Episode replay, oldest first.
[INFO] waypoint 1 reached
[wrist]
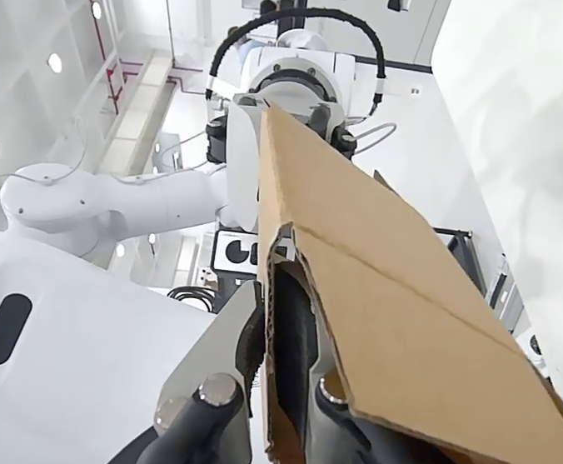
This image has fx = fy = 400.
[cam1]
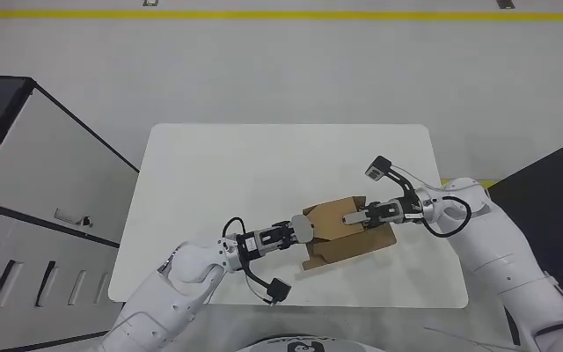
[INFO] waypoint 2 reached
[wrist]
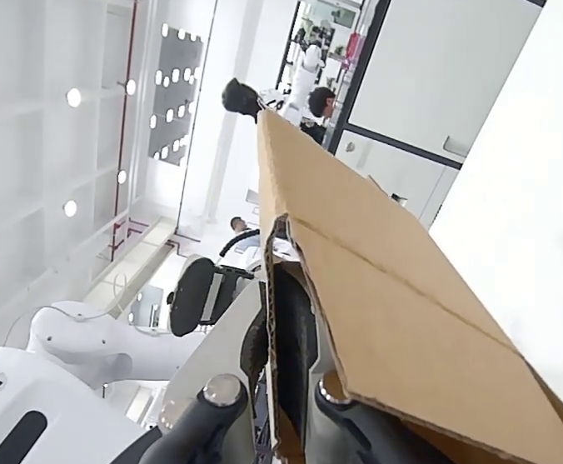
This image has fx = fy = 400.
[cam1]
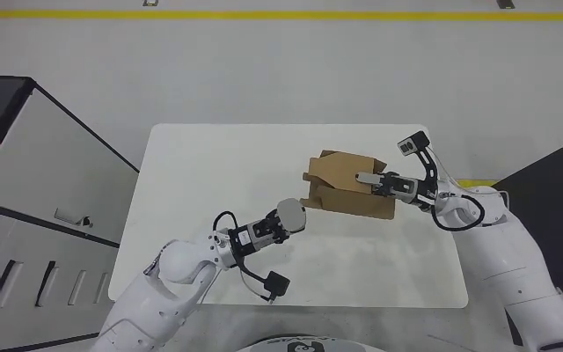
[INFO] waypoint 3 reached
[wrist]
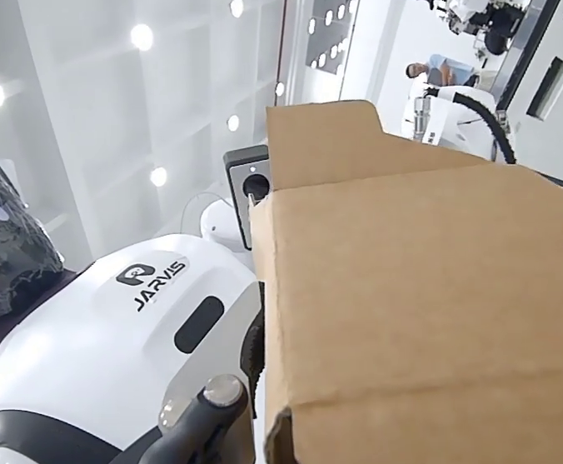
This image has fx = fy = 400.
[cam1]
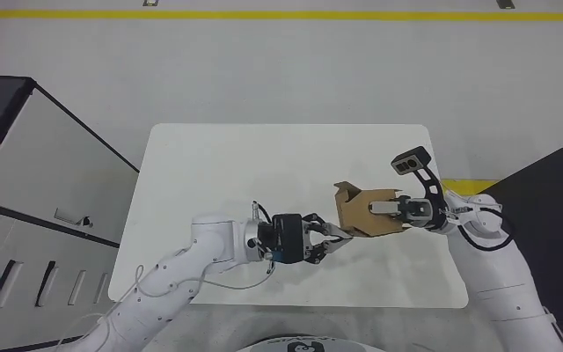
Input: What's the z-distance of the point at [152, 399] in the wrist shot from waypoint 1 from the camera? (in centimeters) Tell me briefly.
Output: That's 35.0cm.
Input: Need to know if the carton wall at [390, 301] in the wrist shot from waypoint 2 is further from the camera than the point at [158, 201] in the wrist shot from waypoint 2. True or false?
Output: false
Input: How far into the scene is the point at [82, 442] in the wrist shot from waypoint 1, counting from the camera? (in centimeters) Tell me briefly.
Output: Depth: 31.6cm.
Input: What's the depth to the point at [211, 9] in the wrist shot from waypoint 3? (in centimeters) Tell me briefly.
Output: About 488.4cm from the camera.
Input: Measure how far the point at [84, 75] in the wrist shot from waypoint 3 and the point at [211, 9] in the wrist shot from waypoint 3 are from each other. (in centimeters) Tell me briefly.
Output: About 183.6cm.
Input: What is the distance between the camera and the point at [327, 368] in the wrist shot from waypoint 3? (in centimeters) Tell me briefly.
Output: Maybe 7.1cm.
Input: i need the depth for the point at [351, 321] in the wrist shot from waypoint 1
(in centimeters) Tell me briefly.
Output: Roughly 9.1cm.
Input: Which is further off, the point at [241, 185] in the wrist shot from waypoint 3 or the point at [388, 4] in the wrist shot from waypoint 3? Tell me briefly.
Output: The point at [388, 4] in the wrist shot from waypoint 3.
